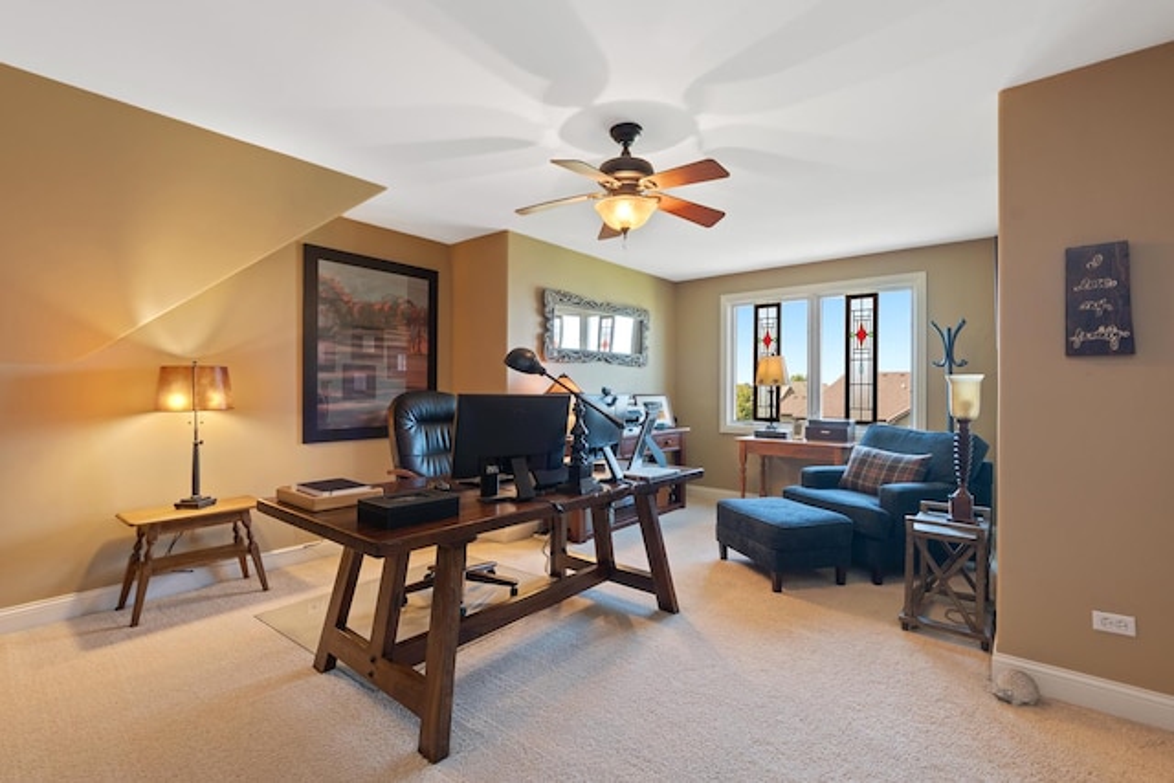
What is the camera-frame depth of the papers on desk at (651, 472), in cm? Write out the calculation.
Edge pixels: (624, 472), (679, 472)
True size across the line of sight ≈ 31.0 cm
Size in the image = 679 - 624 = 55 px
Focal length ≈ 530 px
Depth = focal length × true size / size in the image = 530 × 31.0 / 55 = 298.7 cm
